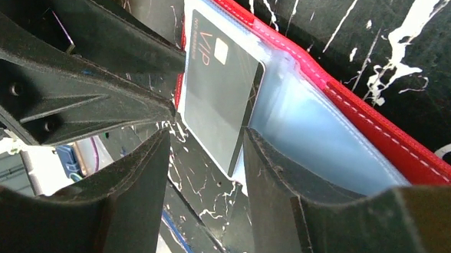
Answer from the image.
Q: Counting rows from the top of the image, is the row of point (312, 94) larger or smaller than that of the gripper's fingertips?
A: Smaller.
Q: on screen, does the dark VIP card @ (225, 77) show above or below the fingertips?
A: Above.
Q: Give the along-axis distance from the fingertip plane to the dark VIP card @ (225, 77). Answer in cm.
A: 2 centimetres.
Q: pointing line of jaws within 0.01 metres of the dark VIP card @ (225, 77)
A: No.
